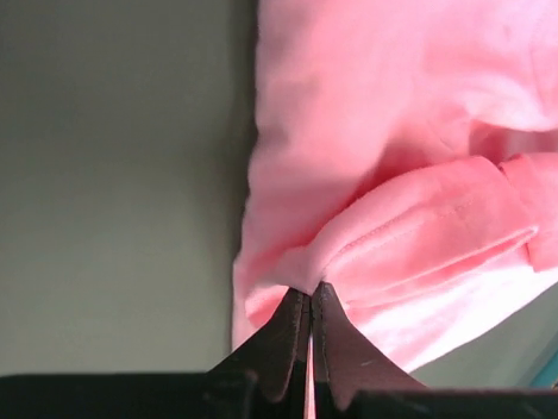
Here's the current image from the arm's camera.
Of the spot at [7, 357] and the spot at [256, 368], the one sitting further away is the spot at [7, 357].
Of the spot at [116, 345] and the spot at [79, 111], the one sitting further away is the spot at [116, 345].
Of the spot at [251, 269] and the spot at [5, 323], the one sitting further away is the spot at [251, 269].
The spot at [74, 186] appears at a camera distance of 0.140 meters.
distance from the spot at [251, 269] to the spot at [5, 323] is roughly 0.084 meters
